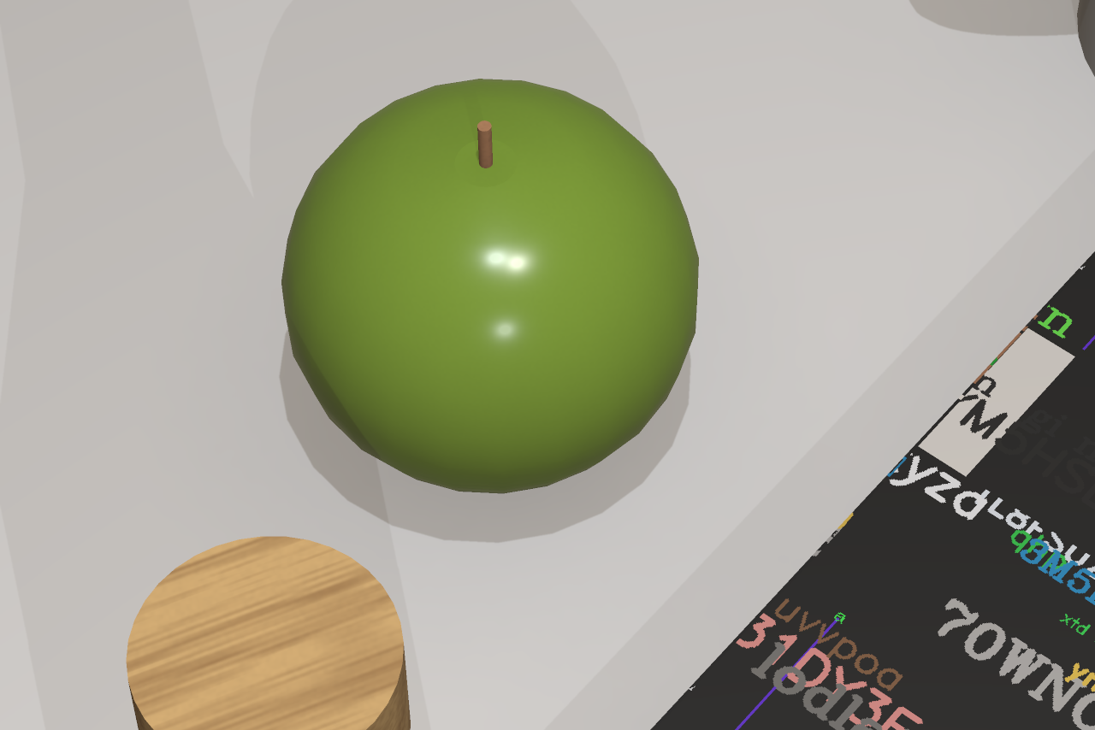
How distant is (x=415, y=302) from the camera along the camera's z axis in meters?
0.615

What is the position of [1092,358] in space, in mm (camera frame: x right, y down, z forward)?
(103, -1, 654)

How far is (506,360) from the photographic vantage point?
0.615 meters

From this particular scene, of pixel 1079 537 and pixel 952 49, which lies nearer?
pixel 1079 537

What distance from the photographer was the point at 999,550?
0.628 meters

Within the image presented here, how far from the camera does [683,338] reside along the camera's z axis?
639 millimetres

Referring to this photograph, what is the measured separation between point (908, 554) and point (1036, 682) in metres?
0.034

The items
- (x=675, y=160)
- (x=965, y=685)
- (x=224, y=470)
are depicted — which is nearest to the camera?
(x=965, y=685)

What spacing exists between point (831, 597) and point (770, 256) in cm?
10.1

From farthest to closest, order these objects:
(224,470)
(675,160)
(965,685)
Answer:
(675,160)
(224,470)
(965,685)

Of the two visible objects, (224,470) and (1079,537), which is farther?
(224,470)

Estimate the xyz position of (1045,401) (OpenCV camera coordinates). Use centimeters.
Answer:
(9.3, 0.7, 64.8)

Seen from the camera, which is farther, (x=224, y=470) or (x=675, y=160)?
(x=675, y=160)

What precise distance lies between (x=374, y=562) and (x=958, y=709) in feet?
0.388

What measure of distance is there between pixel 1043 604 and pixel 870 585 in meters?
0.031

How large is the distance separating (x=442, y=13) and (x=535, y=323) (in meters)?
0.145

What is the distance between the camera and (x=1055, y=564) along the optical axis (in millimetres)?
626

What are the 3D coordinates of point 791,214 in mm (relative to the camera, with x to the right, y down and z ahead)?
(50, -31, 707)

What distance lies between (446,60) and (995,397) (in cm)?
15.2

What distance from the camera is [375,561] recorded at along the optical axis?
2.159ft

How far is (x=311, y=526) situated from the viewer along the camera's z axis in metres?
0.663

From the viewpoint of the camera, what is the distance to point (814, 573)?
2.052ft

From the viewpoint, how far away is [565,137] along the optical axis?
24.75 inches
